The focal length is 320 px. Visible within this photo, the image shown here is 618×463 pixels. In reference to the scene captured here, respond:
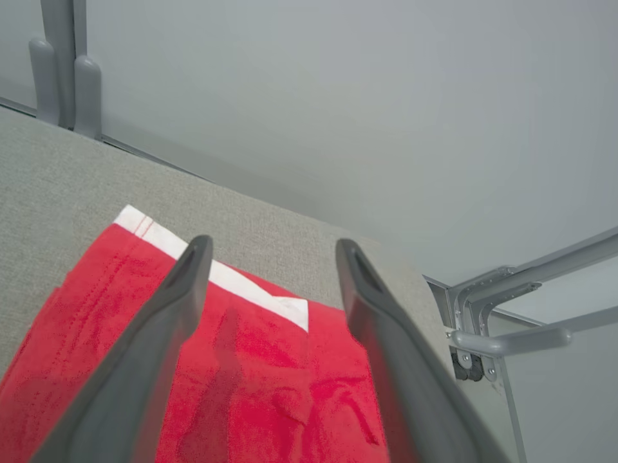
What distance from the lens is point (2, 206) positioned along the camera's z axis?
190 mm

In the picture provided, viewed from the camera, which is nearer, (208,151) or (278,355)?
(278,355)

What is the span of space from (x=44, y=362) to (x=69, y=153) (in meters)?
0.163

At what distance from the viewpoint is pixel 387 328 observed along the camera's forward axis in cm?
7.6

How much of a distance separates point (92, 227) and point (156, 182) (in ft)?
0.227

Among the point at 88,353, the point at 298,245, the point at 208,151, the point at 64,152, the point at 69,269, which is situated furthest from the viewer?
the point at 208,151

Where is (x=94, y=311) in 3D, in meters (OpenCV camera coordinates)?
(-0.133, 0.050, 0.184)

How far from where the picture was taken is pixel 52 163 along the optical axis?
224mm

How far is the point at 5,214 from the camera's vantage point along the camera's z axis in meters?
0.189

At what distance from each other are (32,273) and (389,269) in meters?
0.335

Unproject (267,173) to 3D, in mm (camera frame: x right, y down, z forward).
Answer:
(-71, -100, 537)

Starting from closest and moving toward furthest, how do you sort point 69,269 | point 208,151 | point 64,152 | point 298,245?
point 69,269 → point 64,152 → point 298,245 → point 208,151

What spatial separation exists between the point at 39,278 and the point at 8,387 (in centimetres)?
6.5

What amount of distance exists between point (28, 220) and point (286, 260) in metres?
0.200

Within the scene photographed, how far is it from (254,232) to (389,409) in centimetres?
24.0

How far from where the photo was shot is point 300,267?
11.64 inches

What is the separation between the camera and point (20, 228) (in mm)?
190

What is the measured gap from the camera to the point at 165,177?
0.276 metres

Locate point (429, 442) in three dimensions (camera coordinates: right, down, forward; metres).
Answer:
(0.020, 0.036, 0.056)

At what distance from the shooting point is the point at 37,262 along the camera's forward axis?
18.6 cm

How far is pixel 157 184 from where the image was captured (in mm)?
267

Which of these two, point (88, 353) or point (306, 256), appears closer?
point (88, 353)

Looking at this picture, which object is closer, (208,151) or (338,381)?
(338,381)
